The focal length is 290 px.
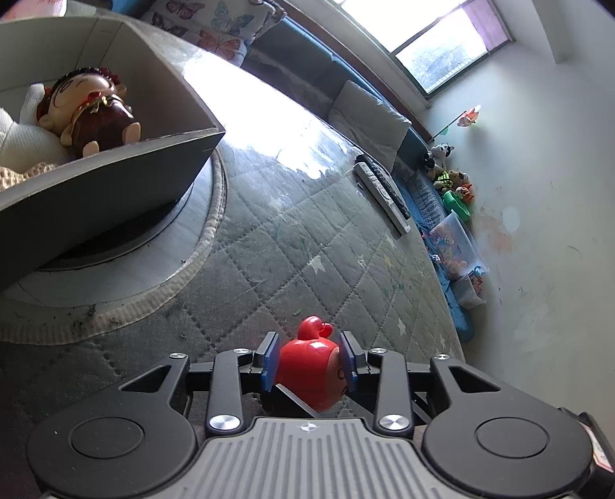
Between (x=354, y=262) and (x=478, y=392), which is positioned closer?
(x=478, y=392)

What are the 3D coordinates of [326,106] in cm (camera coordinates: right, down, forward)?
(11.7, -93.3, 172.2)

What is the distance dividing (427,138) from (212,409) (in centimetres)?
281.9

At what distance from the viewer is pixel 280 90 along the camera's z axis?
58.14 inches

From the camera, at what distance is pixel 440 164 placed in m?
2.196

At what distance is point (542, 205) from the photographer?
1.523m

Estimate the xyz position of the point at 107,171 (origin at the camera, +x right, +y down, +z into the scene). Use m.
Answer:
(-0.087, -0.036, 0.102)

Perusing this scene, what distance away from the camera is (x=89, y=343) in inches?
4.35

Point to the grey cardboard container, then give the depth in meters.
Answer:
(167,150), 0.132 meters

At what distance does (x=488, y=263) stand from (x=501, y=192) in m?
0.557

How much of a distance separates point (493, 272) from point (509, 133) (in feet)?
3.877

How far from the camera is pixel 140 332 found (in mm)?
134

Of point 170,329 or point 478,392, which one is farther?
point 170,329

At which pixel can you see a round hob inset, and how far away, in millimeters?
(112, 276), 140 millimeters

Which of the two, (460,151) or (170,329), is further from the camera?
(460,151)

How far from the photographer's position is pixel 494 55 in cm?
202.6

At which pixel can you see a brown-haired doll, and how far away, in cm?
(93,111), 11.3 cm

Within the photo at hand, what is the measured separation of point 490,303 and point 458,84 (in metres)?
2.186

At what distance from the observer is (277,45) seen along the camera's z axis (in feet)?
4.558

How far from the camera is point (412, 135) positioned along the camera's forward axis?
2.027 meters
